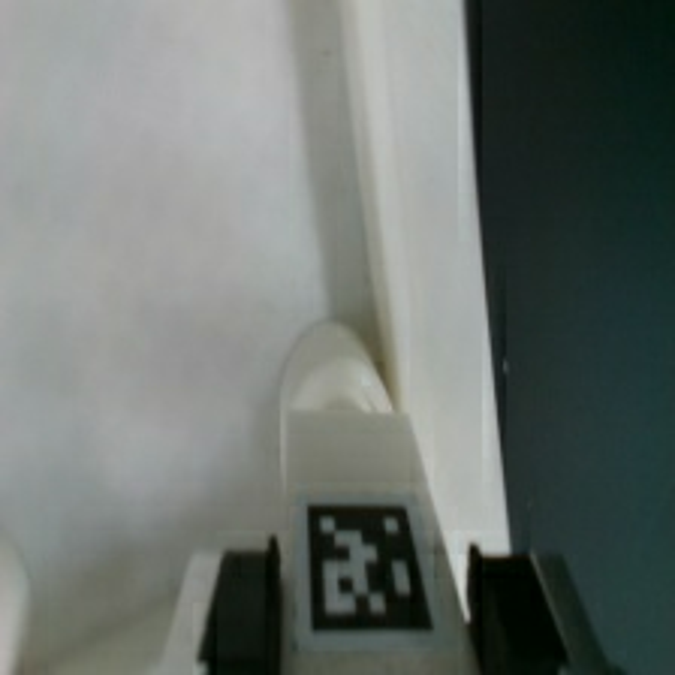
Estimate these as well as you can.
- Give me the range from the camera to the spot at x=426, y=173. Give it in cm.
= 12.4
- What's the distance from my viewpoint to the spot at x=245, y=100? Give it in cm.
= 14.0
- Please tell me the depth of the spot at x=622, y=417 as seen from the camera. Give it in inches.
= 7.1
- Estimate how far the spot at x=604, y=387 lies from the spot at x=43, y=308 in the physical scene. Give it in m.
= 0.187
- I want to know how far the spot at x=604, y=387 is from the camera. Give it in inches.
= 6.9
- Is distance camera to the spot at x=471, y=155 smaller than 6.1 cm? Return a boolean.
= False
